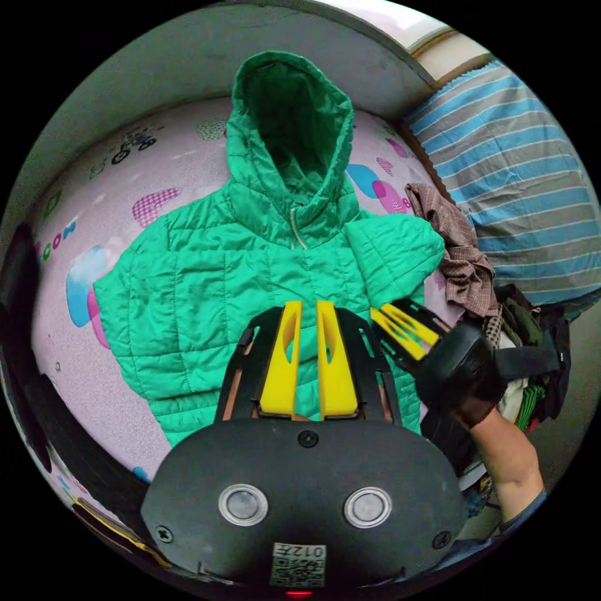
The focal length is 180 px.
From where the camera stands, is the point at (416, 400) or the point at (156, 273) closer?
point at (156, 273)
From where the camera stands, is the point at (433, 206) or the point at (204, 251) closer?
point at (204, 251)
From where the camera stands, is the point at (357, 263) or the point at (391, 168) closer?
point at (357, 263)
More than 300 mm between the camera and the point at (300, 292)? Yes or no?
No
Distance, the point at (357, 263) to the point at (300, 292) (mm)? Number only.
111
What's the spatial distance between the point at (416, 400) and the point at (156, 273) (mm)? Number only.
516
What is the Euclidean distance between the point at (391, 168) and the point at (204, 251) (mm)? Number only.
641
